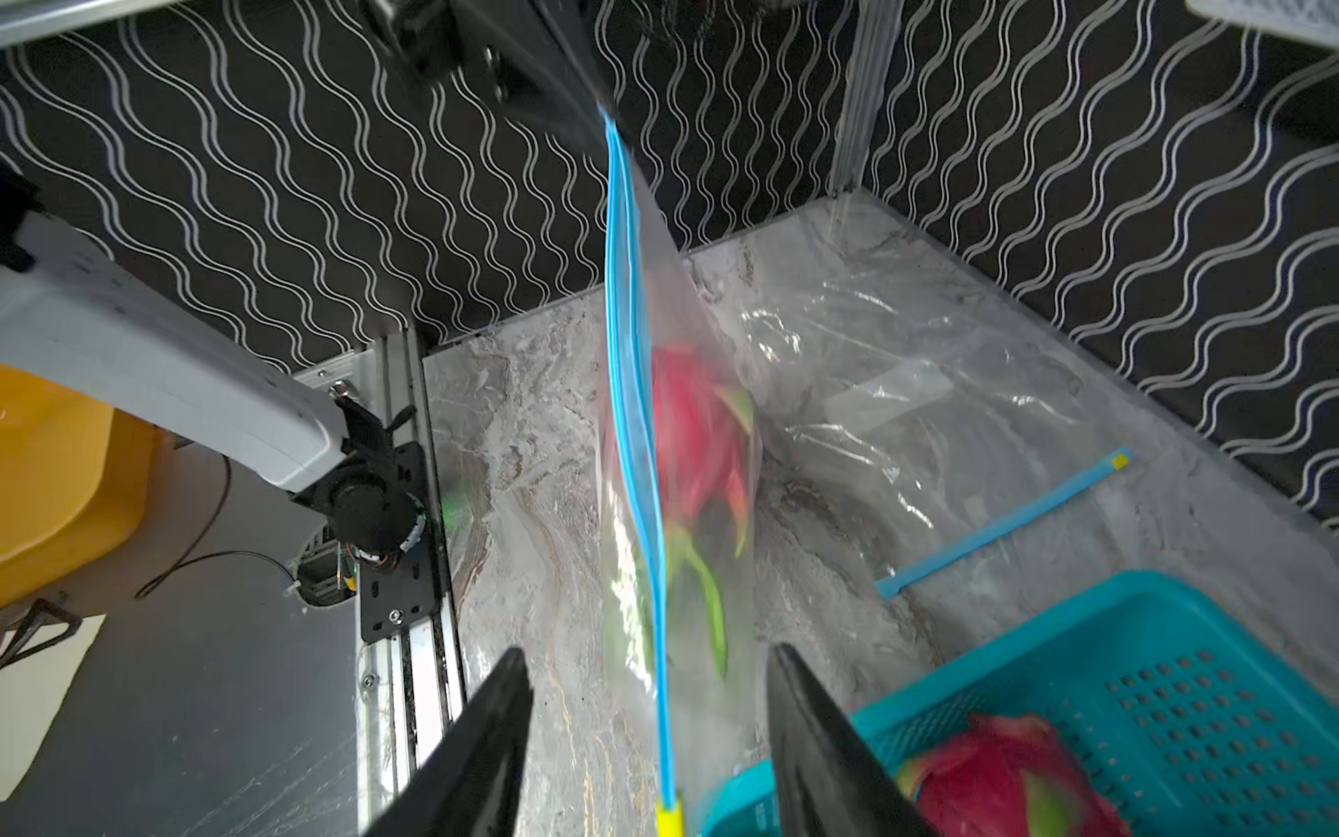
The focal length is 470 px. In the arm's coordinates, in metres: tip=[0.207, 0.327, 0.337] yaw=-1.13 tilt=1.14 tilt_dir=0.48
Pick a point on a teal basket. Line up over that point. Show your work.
Teal basket: pixel (1197, 730)
Spot straight below the gripper: (688, 777)
Offset right in the image ≈ 0.326 m
Offset up in the image ≈ 0.024 m
Image right, in the arm's axes = (cos(yaw), sin(yaw)) = (cos(-1.13), sin(-1.13)) = (0.427, -0.904)
Image up, in the arm's axes = (-sin(yaw), cos(yaw)) = (0.904, 0.427)
Move = offset right × image right + offset up × image up = 0.326 × (0.427, -0.904) + 0.024 × (0.904, 0.427) = (0.161, -0.284) m
New position = tip + move = (0.207, 0.327) + (0.161, -0.284) = (0.368, 0.043) m
Distance to move = √(0.161² + (-0.284)²) = 0.326 m
Lined up before the move (within 0.02 m)? 0.326 ≥ 0.02, so no
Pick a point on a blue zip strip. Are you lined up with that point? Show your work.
Blue zip strip: pixel (890, 585)
Spot straight below the gripper: (688, 777)
Offset right in the image ≈ 0.181 m
Offset up in the image ≈ 0.128 m
Image right, in the arm's axes = (cos(yaw), sin(yaw)) = (cos(-1.13), sin(-1.13)) = (0.427, -0.904)
Image up, in the arm's axes = (-sin(yaw), cos(yaw)) = (0.904, 0.427)
Move = offset right × image right + offset up × image up = 0.181 × (0.427, -0.904) + 0.128 × (0.904, 0.427) = (0.193, -0.109) m
New position = tip + move = (0.207, 0.327) + (0.193, -0.109) = (0.400, 0.218) m
Distance to move = √(0.193² + (-0.109)²) = 0.222 m
Lined up (within 0.02 m)? 0.222 ≥ 0.02, so no
